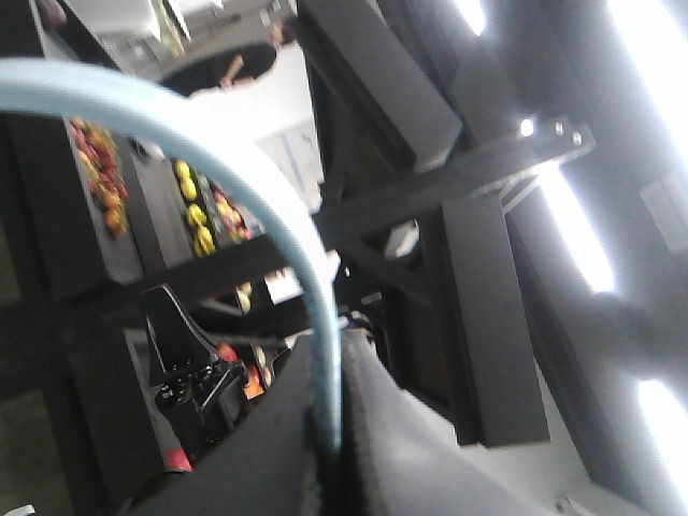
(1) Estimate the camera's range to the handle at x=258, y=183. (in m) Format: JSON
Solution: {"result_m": 0.071}
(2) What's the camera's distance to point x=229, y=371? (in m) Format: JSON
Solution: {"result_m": 0.443}
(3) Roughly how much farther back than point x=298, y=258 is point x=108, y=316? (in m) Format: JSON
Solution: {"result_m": 0.866}
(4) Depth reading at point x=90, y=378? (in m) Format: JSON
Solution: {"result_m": 0.896}
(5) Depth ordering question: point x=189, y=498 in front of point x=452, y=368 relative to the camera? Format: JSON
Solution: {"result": true}
